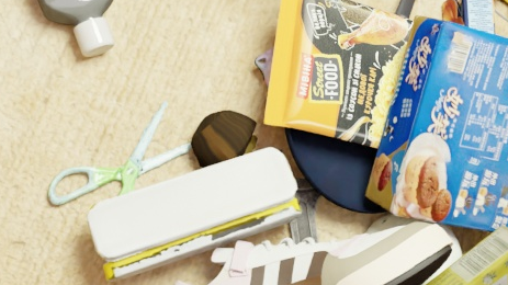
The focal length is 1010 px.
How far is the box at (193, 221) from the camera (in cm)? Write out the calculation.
Edges: (94, 245), (296, 179)
Real size ≈ 21.6 cm
Size in pixels = √((296 - 94)² + (245 - 179)²) = 213 px
Distance from the camera = focal length · real size / size in pixels = 1010 · 21.6 / 213 = 102.4 cm
